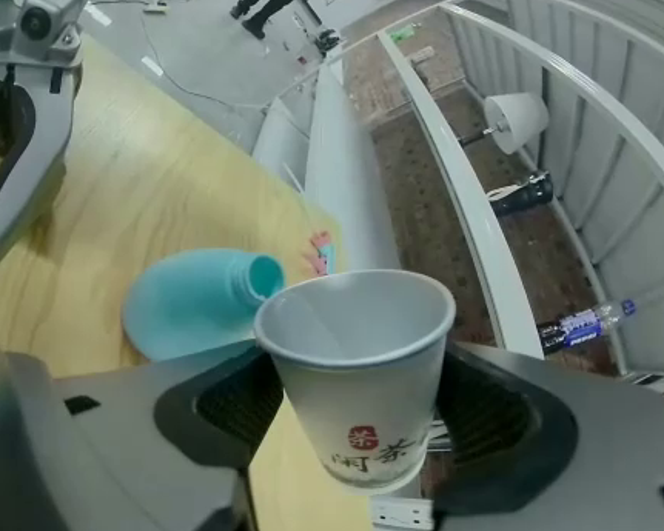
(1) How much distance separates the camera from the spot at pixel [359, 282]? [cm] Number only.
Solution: 10.5
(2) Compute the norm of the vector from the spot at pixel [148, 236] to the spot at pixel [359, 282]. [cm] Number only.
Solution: 20.0
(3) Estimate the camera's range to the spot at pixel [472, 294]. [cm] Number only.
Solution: 89.4
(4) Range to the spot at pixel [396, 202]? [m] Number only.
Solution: 1.281
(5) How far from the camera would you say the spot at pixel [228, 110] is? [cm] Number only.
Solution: 124.6
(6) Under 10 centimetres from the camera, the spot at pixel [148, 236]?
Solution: No.
